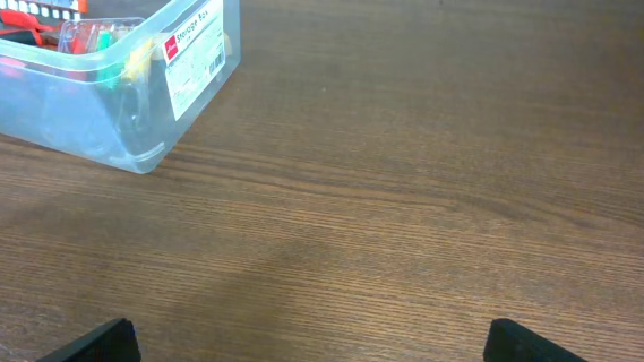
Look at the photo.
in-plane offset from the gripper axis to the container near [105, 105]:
left by 11.3 cm, up by 3.6 cm
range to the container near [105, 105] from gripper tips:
17.9 cm
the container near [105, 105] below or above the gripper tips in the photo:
above
